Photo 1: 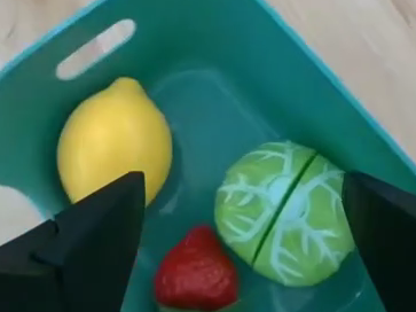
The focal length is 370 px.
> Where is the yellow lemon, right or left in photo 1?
Left
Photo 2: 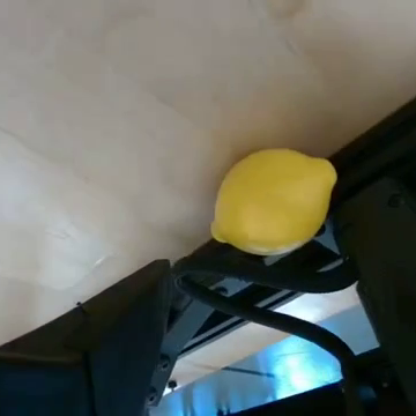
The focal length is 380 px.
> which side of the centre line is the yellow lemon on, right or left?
Right
